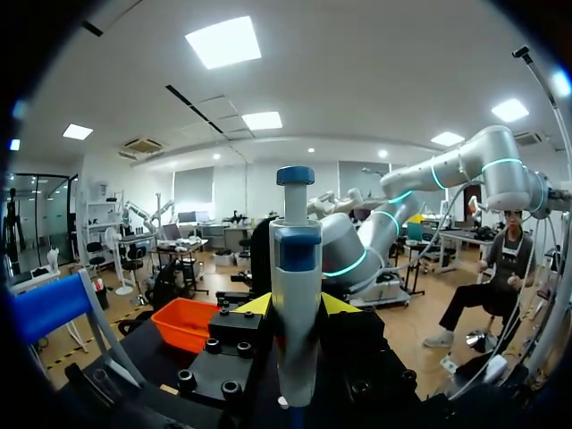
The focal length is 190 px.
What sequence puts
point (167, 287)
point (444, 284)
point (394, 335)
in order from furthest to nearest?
point (444, 284), point (394, 335), point (167, 287)

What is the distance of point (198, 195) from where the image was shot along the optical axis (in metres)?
5.33

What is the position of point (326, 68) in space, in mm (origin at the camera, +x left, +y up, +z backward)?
(-337, 1651, -1491)

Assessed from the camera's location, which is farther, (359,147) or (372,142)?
(359,147)

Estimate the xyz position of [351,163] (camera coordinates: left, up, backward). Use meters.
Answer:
(-1.633, 1.748, -5.097)

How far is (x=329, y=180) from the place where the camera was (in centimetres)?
510.7

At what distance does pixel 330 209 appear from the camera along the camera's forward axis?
168.2 cm

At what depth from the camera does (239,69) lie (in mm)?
1439

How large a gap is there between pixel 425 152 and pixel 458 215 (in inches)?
72.28

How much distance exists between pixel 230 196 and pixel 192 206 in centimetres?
137.7

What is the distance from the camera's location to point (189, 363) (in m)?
0.32

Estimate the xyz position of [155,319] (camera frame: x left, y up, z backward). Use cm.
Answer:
(37.8, -25.9, -36.0)

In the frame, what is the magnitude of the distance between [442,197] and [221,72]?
21.569ft

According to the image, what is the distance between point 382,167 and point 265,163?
341.7 cm

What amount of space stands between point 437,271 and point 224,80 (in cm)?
440.5

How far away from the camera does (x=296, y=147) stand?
4.01 meters

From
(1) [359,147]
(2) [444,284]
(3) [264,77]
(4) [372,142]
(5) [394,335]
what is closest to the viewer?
(5) [394,335]

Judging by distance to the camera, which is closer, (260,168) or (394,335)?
(394,335)

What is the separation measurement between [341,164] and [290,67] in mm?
3885

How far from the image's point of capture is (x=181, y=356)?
1.097ft

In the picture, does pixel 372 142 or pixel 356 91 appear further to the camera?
pixel 372 142

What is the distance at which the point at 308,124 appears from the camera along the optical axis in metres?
3.03

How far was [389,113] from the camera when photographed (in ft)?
7.58
